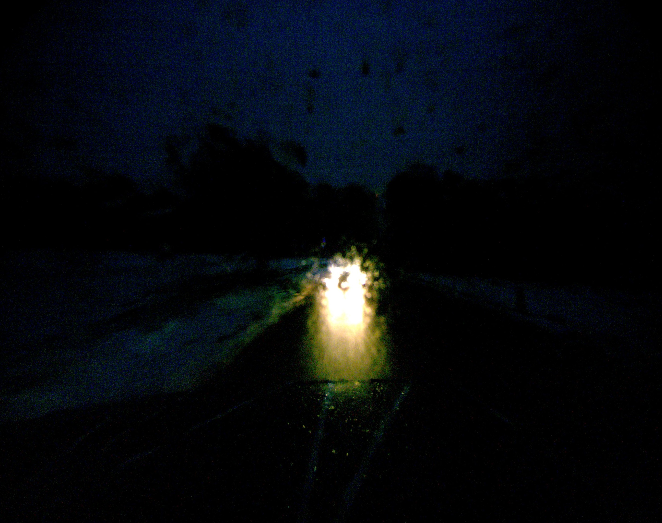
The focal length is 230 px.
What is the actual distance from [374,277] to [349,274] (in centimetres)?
552

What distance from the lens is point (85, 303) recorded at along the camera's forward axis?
651 centimetres

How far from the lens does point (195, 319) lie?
594 centimetres

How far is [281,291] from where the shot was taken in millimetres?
11281

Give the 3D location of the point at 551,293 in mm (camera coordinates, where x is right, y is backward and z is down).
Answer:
(20520, -21792, 2775)

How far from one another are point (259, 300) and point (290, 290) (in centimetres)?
322

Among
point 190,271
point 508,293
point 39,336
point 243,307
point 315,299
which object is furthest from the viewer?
point 508,293

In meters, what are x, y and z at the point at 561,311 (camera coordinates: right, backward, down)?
(13.11, -13.32, 2.69)

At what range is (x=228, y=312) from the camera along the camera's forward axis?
6783mm

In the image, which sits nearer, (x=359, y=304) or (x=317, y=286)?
(x=359, y=304)

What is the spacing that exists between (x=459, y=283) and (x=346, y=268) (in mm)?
16440

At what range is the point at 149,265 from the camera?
18.1 m

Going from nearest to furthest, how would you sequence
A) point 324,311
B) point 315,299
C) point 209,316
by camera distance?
point 209,316
point 324,311
point 315,299

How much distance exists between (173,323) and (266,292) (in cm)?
500

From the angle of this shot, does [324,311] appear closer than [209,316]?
No

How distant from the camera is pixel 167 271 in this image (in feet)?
45.5

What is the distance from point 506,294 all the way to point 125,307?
24424mm

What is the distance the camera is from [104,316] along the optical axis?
563cm

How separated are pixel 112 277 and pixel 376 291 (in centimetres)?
1234

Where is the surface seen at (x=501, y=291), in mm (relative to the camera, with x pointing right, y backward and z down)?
(15700, -21558, 2562)

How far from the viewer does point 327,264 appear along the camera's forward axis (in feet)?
109

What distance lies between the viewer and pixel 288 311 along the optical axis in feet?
25.9

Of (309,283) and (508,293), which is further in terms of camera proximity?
(508,293)
